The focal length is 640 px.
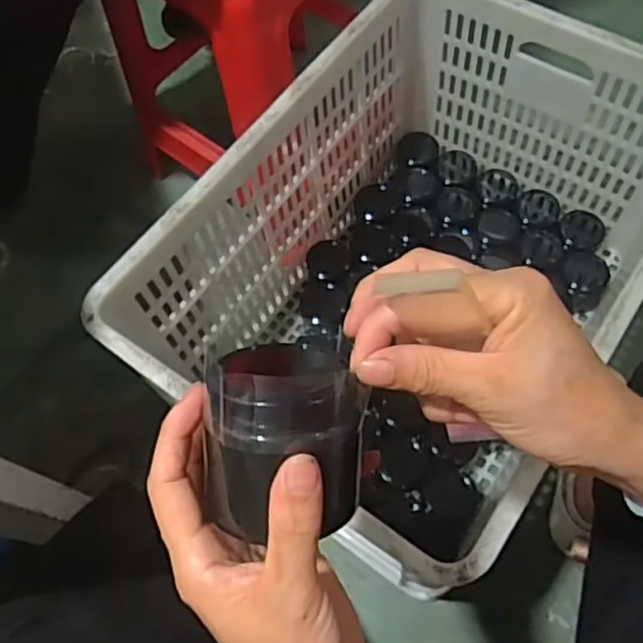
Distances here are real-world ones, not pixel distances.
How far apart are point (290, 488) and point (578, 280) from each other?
0.754 m

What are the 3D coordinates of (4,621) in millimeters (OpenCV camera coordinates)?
(-205, 193, 442)

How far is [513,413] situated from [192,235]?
1.651 ft

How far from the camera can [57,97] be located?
1.196 metres

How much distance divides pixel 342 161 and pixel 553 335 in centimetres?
68.6

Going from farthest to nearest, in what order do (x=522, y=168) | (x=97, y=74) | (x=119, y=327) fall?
(x=97, y=74)
(x=522, y=168)
(x=119, y=327)

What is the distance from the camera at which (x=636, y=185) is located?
0.829 meters

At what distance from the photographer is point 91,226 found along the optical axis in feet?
3.414

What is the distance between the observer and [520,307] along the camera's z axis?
24.5cm

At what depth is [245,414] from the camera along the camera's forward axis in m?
0.265

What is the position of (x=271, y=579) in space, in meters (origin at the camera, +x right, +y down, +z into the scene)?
(-0.019, 0.097, 0.253)

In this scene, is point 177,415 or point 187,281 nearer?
point 177,415

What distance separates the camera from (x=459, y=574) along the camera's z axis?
1.595 ft

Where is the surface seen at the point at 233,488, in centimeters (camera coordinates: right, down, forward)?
(-3.6, 6.9, 27.5)

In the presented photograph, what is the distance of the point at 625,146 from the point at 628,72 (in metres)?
0.116

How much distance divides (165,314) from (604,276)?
588 mm

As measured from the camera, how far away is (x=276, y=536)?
25.1cm

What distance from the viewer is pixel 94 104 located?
4.101ft

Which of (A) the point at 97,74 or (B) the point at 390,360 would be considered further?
(A) the point at 97,74

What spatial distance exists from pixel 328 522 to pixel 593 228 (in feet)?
2.646

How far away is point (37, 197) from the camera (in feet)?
3.486

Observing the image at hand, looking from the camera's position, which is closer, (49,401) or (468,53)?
(468,53)

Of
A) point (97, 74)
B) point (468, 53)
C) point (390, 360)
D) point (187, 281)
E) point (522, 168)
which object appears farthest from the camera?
point (97, 74)
